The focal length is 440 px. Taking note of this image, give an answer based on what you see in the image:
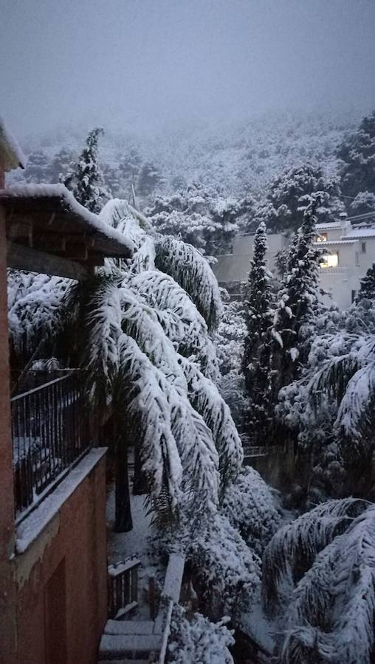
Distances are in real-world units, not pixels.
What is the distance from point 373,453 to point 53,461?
5.68m

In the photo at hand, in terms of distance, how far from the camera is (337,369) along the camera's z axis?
239 inches

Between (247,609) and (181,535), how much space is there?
1.85 metres

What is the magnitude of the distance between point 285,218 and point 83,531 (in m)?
23.5

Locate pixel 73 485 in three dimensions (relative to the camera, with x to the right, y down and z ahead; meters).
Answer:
(-0.94, 1.26, 3.60)

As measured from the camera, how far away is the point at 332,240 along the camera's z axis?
2294cm

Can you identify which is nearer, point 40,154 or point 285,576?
point 285,576

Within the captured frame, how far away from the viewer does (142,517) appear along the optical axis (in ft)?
27.3

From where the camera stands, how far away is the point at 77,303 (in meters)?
4.77

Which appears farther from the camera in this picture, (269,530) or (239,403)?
(239,403)

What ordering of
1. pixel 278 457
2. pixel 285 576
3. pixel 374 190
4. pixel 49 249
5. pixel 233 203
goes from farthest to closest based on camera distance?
pixel 374 190 > pixel 233 203 > pixel 278 457 > pixel 285 576 > pixel 49 249

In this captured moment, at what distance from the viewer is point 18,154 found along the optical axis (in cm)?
223

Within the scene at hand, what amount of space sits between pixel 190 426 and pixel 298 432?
34.3 feet

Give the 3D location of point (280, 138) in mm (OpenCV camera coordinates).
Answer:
(9349, -19400, 43719)

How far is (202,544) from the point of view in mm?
6824

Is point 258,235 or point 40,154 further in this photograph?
point 40,154

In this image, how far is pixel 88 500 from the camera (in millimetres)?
4207

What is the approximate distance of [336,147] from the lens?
32969mm

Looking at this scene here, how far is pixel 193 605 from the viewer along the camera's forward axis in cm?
687

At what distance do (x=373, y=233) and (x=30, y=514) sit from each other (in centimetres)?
2252

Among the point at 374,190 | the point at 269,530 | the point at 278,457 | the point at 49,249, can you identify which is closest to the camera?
the point at 49,249

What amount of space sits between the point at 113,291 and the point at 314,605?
3.86 metres

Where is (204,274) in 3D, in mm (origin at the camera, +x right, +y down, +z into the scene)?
(301, -1006, 7578)
